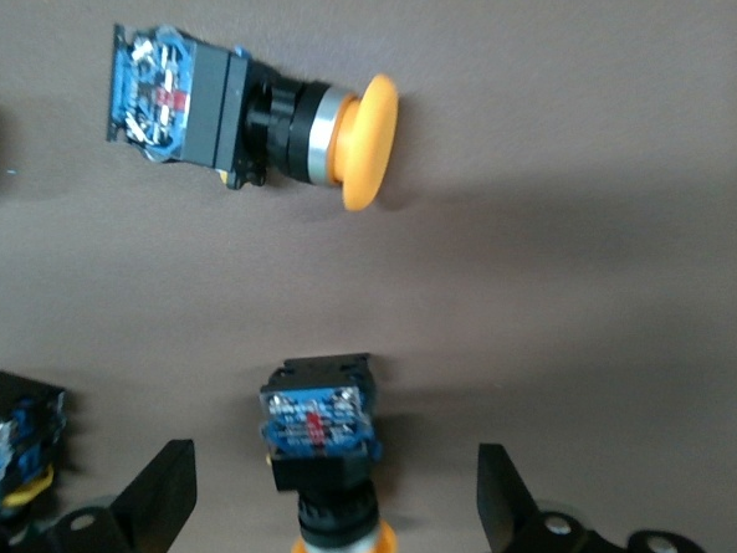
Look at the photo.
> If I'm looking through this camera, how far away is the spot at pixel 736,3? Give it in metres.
Approximately 0.139 metres
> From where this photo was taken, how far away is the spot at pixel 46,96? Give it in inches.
Approximately 6.7 inches
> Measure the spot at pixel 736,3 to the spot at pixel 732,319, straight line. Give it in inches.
Approximately 3.8 inches
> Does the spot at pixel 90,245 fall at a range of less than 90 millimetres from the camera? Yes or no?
No
